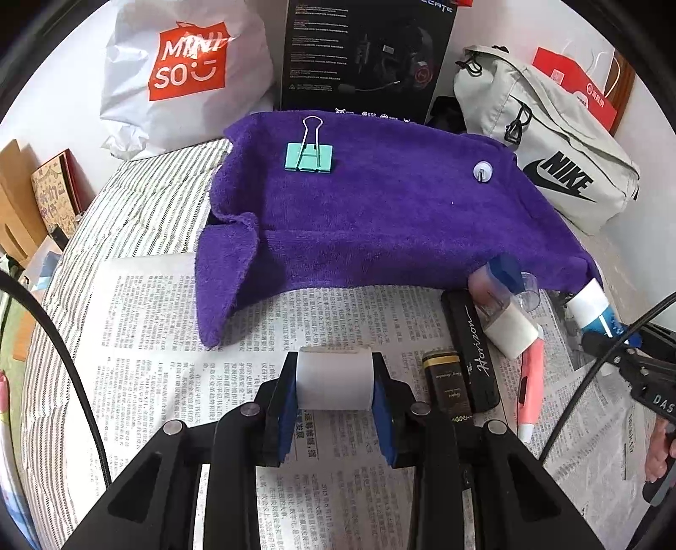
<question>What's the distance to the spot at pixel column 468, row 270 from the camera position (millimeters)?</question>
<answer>149 millimeters</answer>
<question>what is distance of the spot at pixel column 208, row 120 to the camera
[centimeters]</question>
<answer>21.9 centimeters</answer>
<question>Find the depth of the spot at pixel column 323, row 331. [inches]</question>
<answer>5.5 inches</answer>
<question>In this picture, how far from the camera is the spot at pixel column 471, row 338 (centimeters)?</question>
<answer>13.5 centimeters</answer>
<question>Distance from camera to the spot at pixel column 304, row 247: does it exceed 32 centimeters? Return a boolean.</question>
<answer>false</answer>
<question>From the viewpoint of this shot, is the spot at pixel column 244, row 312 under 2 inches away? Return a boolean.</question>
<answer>false</answer>
